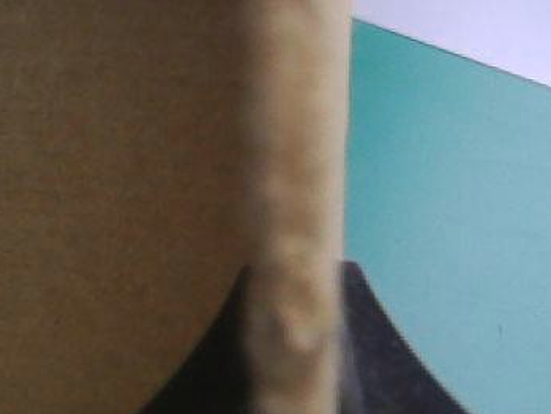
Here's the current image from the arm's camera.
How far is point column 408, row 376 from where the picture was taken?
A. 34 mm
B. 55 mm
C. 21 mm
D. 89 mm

D.

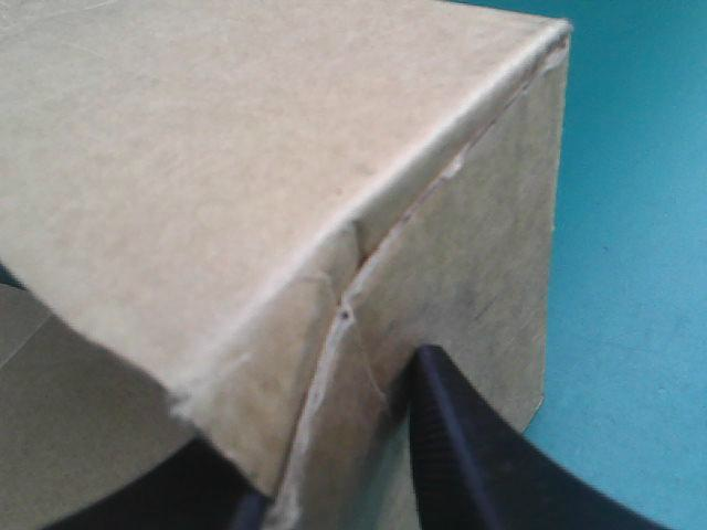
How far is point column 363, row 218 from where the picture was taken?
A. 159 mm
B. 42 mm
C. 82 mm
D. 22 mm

C.

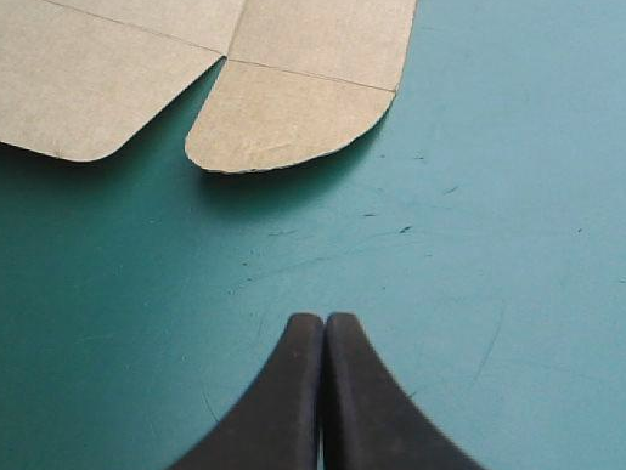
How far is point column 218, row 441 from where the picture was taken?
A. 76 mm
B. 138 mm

A.

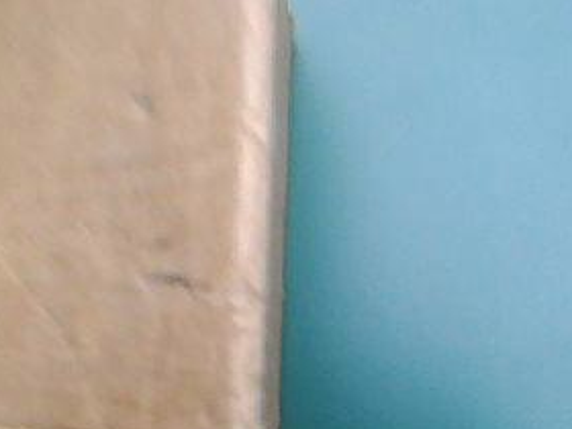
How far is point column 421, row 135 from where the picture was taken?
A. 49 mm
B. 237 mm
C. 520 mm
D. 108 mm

B.

